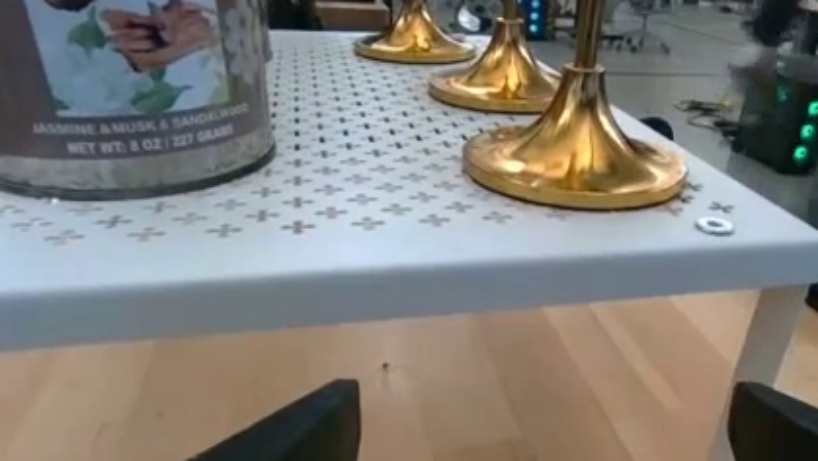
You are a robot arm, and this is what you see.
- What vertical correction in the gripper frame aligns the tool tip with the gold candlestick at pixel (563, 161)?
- The up/down move of the end effector in its own frame that lines it up with the gold candlestick at pixel (563, 161) is 3.2 centimeters up.
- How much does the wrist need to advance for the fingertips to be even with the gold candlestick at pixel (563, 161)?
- In the gripper's forward direction, the gap from the tips to the gold candlestick at pixel (563, 161) measures 7.5 centimeters.
